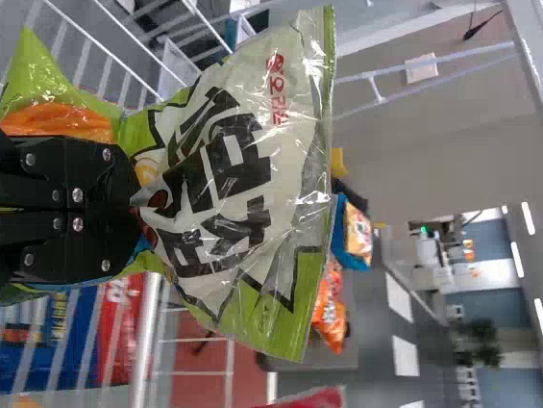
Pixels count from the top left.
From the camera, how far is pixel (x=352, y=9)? approximately 180 centimeters
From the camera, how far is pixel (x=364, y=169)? approximately 164 centimeters
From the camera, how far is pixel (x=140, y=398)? approximately 33 centimeters
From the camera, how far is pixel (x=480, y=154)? approximately 147 centimeters
